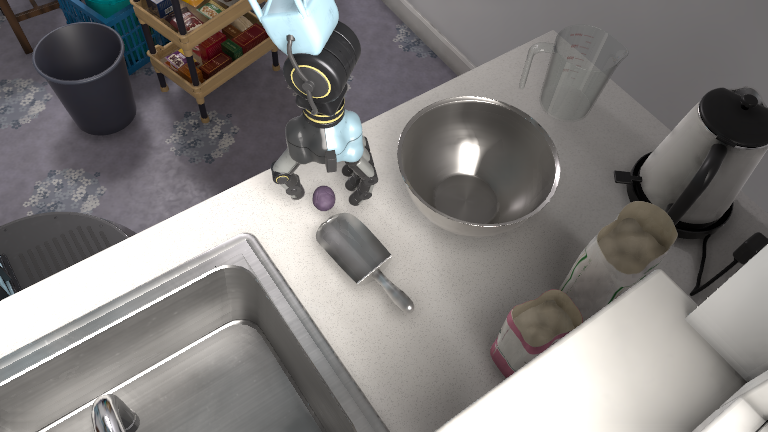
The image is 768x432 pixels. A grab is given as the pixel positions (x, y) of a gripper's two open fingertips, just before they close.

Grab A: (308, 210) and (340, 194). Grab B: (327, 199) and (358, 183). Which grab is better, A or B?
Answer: A

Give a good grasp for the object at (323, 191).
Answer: [[307, 202], [341, 201]]

